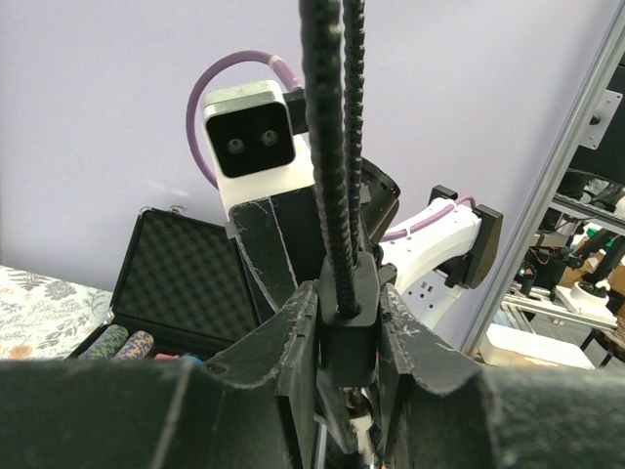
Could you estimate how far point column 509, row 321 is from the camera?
approximately 117.2 cm
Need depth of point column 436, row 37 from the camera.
approximately 68.5 cm
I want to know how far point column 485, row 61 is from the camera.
approximately 68.8 cm
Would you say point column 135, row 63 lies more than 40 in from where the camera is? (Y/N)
N
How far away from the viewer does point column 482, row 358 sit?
approximately 94.9 cm
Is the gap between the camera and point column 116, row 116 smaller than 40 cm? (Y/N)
N
